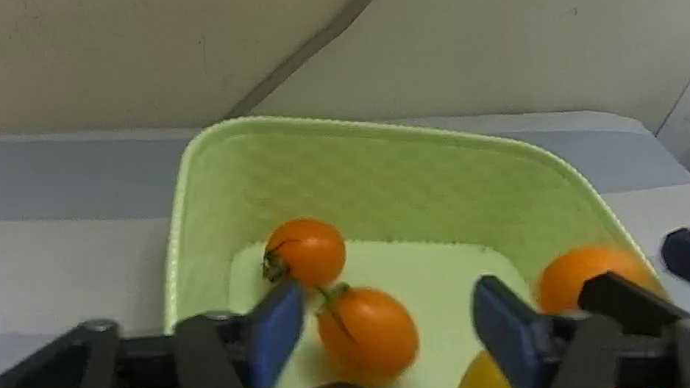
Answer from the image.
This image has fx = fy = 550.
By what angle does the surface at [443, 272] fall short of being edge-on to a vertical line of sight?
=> 88°.
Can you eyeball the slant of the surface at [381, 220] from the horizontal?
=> 79°.
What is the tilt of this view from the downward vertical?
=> 51°.
